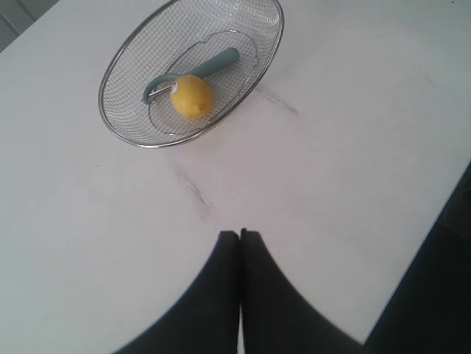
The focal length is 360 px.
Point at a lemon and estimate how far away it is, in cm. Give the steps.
Position in the image: (192, 97)
Opposite edges: (192, 75), (192, 118)
Apparent size = 118 - 75 = 43 px
Physical size ≈ 5.8 cm
Depth = focal length * physical size / apparent size = 360 * 5.8 / 43 = 48.6 cm
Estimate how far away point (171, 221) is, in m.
0.47
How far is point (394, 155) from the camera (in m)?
0.45
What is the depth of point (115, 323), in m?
0.42
